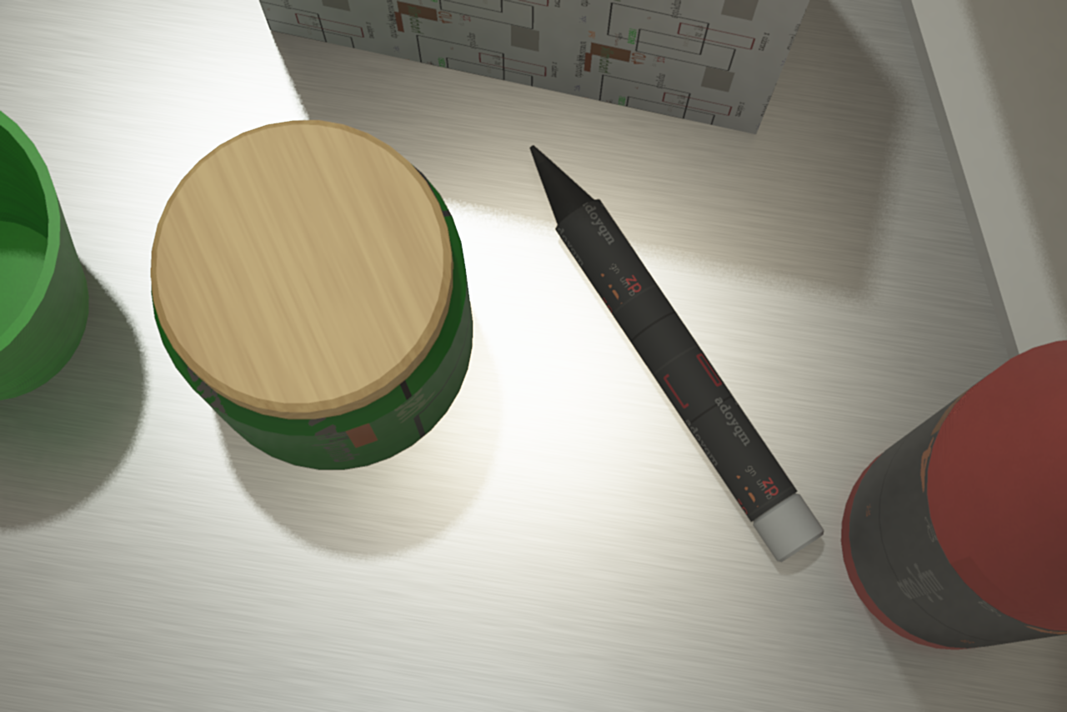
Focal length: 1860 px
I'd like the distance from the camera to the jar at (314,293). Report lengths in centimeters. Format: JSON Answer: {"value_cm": 47.3}
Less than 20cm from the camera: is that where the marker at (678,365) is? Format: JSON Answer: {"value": false}
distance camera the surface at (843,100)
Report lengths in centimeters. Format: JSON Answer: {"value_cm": 58.3}
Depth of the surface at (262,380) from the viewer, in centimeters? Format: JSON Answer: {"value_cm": 46.9}
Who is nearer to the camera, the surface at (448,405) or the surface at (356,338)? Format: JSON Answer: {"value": "surface at (356,338)"}
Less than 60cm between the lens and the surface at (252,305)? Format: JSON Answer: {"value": true}
